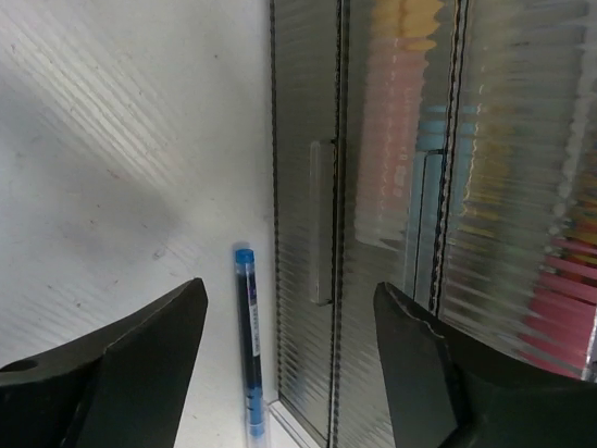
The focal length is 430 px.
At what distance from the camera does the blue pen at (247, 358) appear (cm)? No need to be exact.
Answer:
23 cm
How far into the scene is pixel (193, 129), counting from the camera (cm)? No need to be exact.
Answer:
19 cm
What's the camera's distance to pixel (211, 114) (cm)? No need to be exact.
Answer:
19 cm
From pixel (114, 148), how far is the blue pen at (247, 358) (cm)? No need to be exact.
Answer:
12 cm
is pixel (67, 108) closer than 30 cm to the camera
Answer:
Yes
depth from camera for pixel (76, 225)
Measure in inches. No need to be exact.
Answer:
7 in
